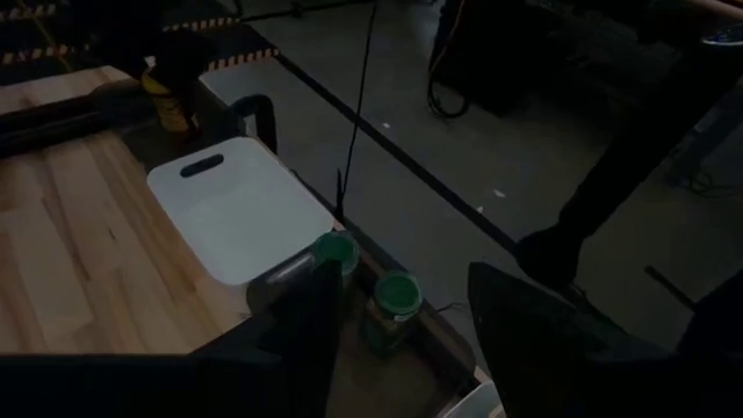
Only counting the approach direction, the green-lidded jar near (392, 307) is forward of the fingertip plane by 7 in.
